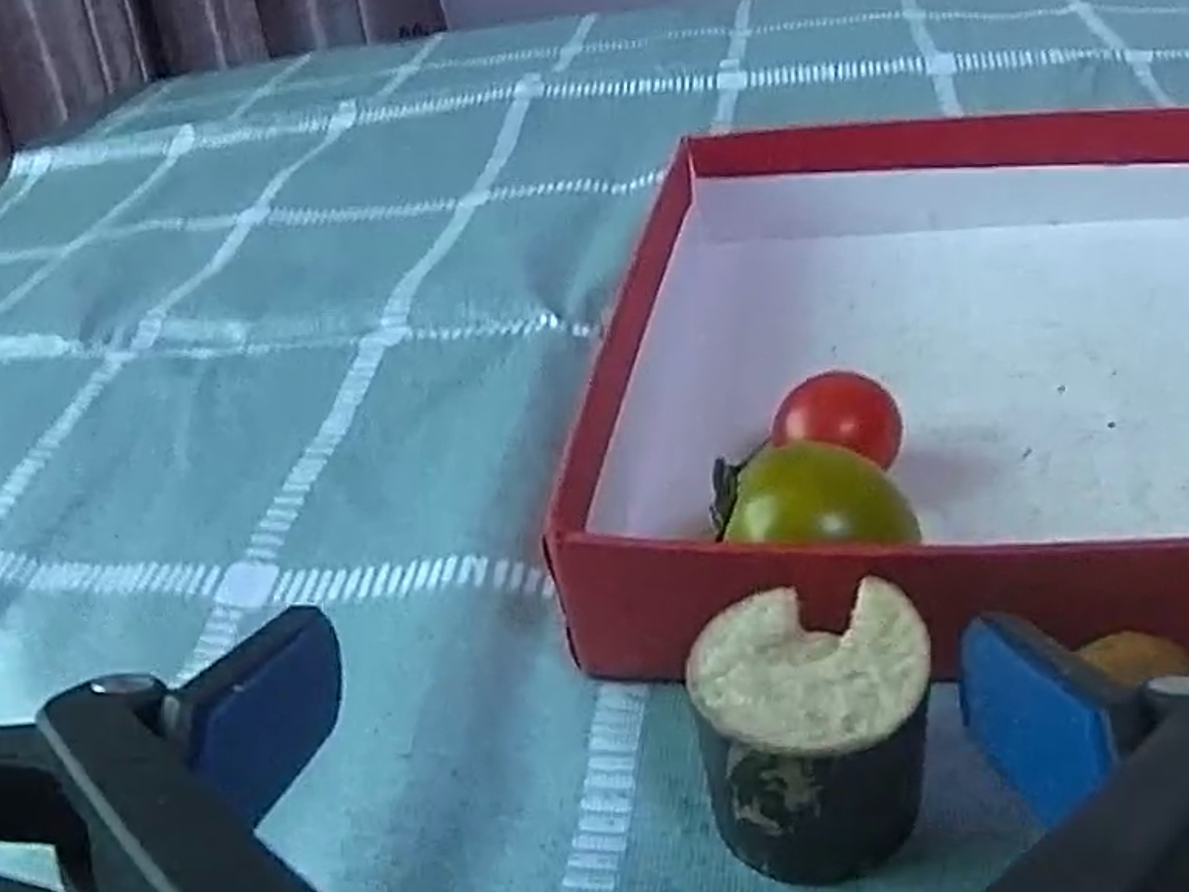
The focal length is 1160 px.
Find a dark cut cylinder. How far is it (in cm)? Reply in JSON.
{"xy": [807, 821], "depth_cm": 15.1}
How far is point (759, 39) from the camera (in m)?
0.56
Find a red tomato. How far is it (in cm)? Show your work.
Pixel: (841, 408)
Opposite edges: (784, 400), (902, 428)
Size in the image = sqrt((902 - 784)^2 + (428 - 400)^2) = 121 px
Real size ≈ 2.5 cm
Depth = focal length * real size / size in the image = 1160 * 2.5 / 121 = 24.0 cm
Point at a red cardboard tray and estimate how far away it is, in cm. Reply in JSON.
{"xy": [1168, 352], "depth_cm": 26.4}
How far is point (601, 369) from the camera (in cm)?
23.6
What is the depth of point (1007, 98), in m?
0.44
